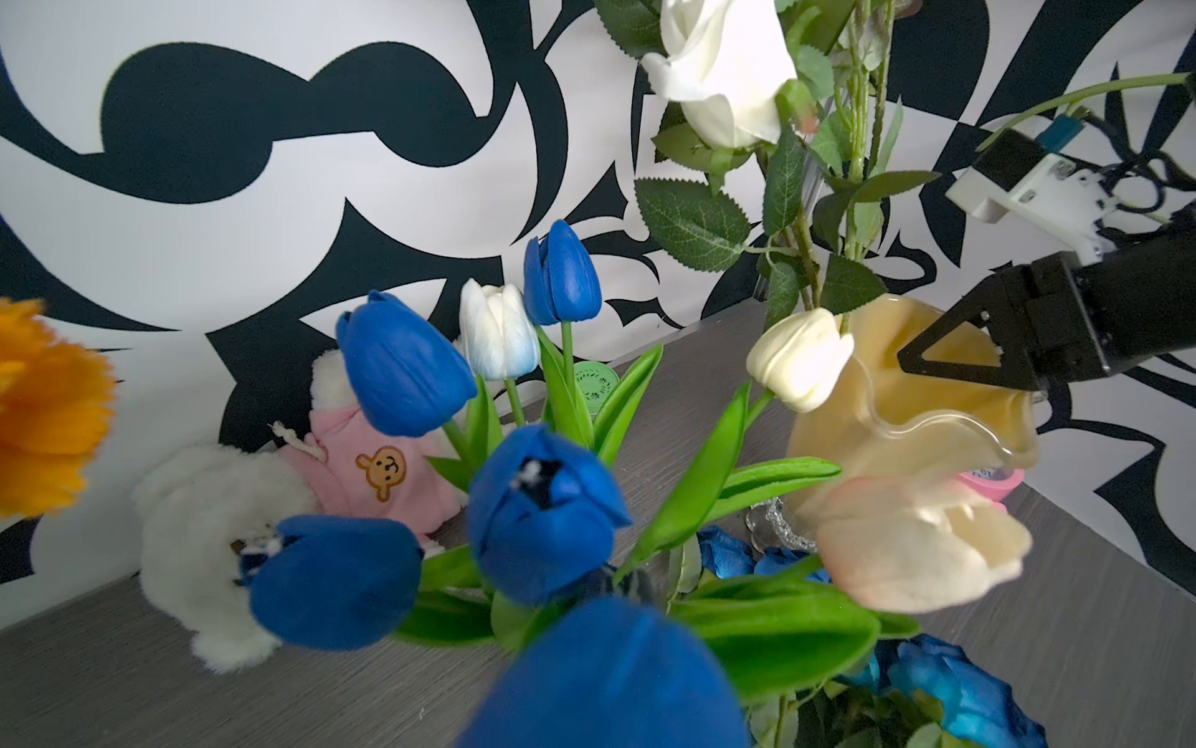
1. i wonder if the blue bloom at (562, 294) is wider than 2.6 inches
a) No
b) Yes
a) No
2. Need the leaf at (699, 227)'s length.
a) 2.1 inches
b) 9.5 inches
c) 4.5 inches
d) 1.0 inches
a) 2.1 inches
3. how far away is the blue tulip at (408, 372) from the camera in this shot
a) 4.7 inches
b) 7.8 inches
a) 4.7 inches
